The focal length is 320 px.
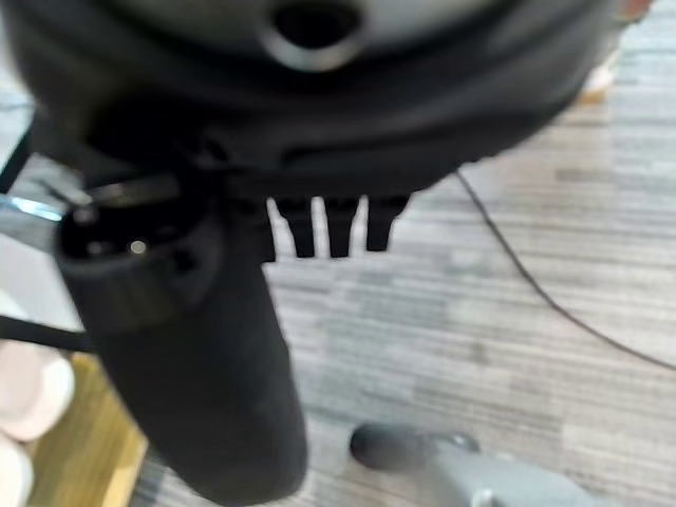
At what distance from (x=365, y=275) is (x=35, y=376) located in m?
0.48

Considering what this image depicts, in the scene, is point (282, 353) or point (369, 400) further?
point (369, 400)

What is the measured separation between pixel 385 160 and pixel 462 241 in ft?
1.87

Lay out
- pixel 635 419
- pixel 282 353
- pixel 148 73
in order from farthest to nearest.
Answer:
1. pixel 635 419
2. pixel 282 353
3. pixel 148 73

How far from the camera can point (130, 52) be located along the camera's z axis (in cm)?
4.8

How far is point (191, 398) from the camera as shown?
8.8 cm

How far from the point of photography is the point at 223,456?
101 mm

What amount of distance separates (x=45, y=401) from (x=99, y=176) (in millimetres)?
406

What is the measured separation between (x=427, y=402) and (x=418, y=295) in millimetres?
177

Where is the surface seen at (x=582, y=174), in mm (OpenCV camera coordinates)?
(445, -160, 584)

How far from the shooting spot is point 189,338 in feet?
0.26

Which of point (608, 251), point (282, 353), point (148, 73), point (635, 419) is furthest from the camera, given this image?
point (608, 251)

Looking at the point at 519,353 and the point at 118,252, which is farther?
the point at 519,353

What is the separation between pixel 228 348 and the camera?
0.279 ft

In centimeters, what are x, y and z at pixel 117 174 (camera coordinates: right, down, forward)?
(-4.5, -1.8, 6.5)

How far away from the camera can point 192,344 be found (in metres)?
0.08

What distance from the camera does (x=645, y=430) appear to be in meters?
0.42

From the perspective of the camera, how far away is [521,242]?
0.56 metres

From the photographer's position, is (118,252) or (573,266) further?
(573,266)

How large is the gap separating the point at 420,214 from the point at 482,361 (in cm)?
29.0

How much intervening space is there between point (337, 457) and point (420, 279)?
0.33 m

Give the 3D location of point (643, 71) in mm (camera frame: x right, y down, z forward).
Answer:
(617, -386, 636)

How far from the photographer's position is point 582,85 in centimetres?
6.5
